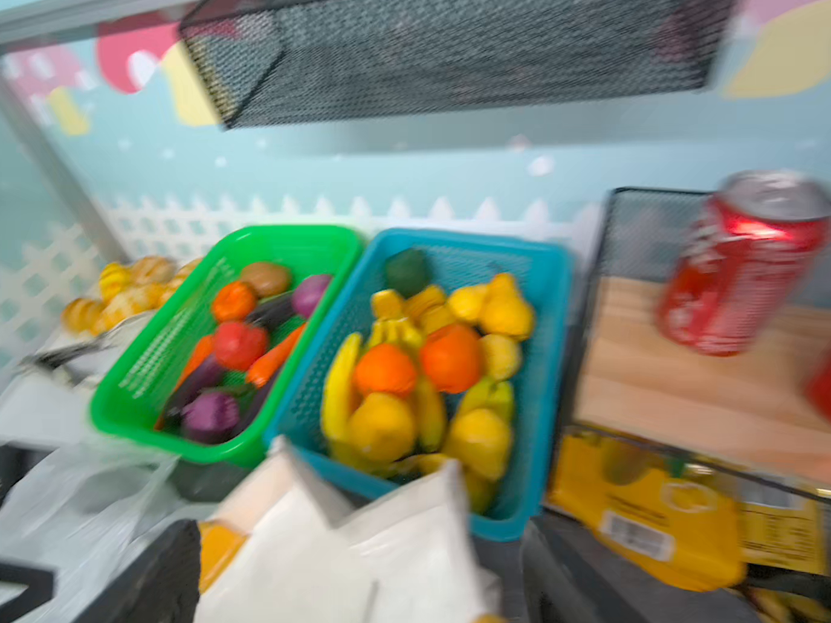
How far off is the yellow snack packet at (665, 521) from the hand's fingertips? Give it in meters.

0.345 meters

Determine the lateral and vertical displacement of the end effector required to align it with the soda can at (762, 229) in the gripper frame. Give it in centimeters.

Right 24.0 centimeters / up 2.2 centimeters

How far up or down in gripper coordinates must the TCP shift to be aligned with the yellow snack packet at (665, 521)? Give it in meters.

Down 0.191 meters

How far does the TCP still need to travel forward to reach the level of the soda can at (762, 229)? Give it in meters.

0.170 meters

